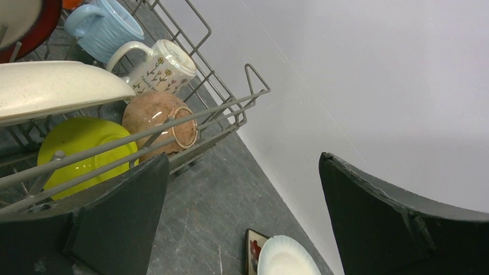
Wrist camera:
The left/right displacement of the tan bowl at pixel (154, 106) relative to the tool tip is 5.2 inches left.
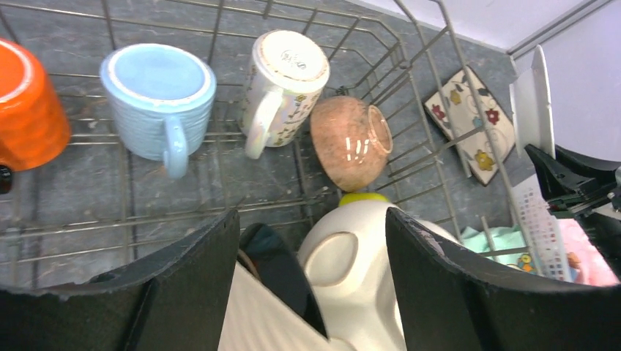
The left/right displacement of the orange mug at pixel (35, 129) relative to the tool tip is 9.3 inches left.
